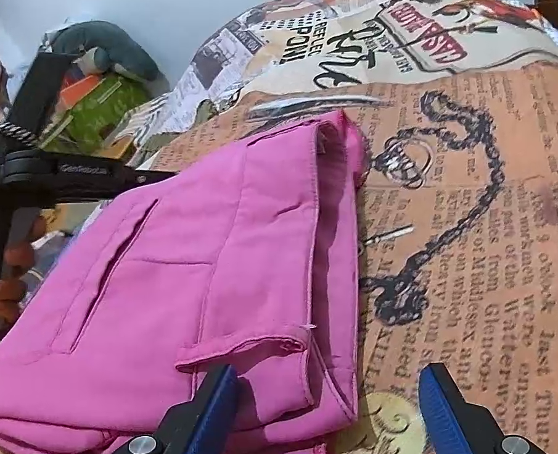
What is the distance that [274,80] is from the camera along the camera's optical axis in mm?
431

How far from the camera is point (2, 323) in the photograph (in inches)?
8.29

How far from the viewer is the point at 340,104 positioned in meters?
0.32

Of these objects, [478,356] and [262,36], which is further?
[262,36]

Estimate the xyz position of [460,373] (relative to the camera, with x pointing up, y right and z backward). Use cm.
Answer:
(-5.5, 7.0, -12.6)

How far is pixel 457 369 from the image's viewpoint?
0.13 m

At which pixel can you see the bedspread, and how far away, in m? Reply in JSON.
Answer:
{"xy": [521, 270], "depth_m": 0.149}

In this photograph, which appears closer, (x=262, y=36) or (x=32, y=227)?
(x=32, y=227)

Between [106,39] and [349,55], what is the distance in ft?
5.13

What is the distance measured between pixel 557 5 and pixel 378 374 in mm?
956

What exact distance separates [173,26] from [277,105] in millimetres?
1561

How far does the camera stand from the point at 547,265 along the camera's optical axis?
14.3cm

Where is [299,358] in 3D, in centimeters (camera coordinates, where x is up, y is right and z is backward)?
(-4.3, 0.6, -12.0)

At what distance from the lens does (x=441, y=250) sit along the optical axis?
186 mm

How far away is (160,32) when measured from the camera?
1598 mm

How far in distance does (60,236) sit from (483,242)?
58.9cm

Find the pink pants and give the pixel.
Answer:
(213, 265)

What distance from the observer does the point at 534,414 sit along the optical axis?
0.338 feet
